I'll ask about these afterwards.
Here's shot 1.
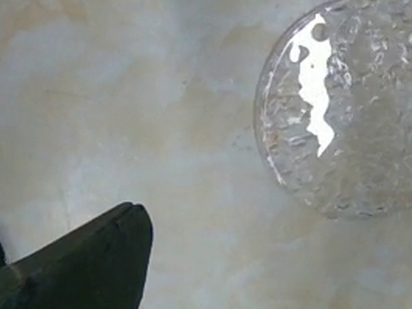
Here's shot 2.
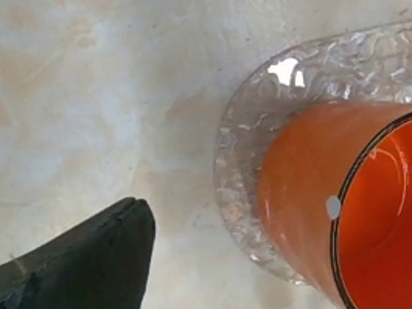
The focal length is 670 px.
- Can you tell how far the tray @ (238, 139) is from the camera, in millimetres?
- Estimated at 304 mm.
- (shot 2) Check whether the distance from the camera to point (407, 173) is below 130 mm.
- no
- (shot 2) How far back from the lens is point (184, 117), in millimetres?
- Roughly 297 mm.
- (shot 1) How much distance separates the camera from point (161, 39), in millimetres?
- 309 mm, roughly.
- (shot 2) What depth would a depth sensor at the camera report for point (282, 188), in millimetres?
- About 270 mm from the camera.
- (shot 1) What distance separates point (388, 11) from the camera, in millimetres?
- Roughly 331 mm.
